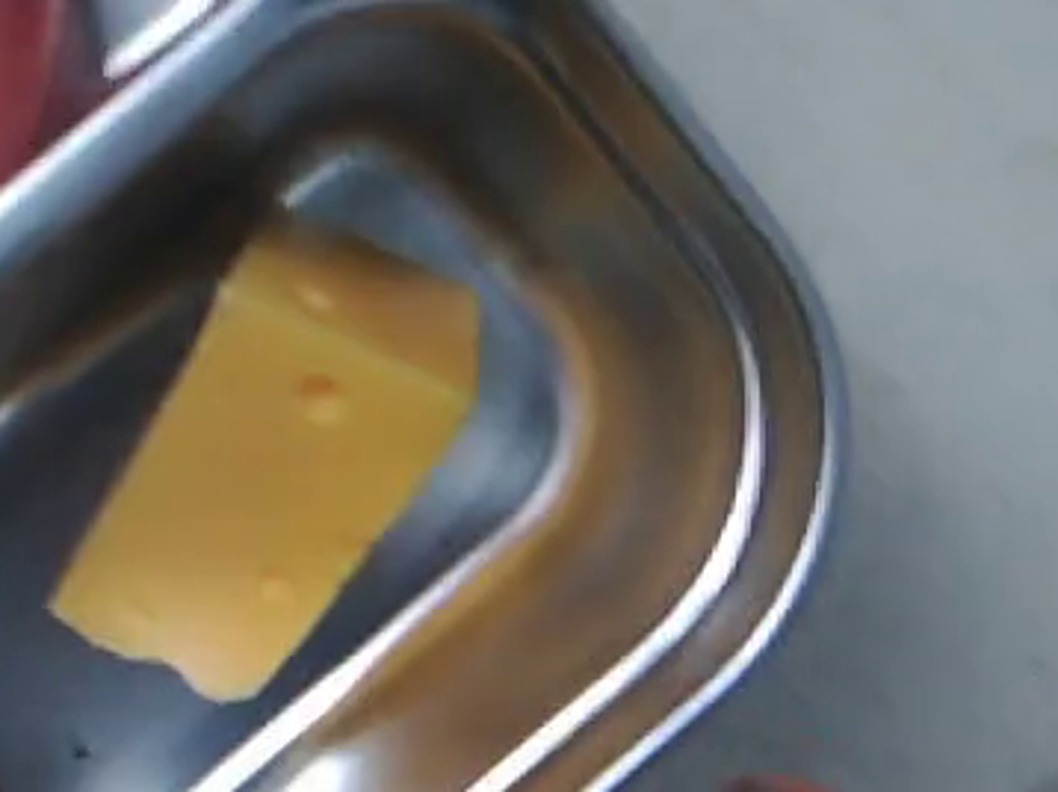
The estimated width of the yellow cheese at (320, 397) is 3.1 centimeters.
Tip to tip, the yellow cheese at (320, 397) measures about 6.3 centimeters.
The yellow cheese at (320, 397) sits 17.0 centimeters from the camera.
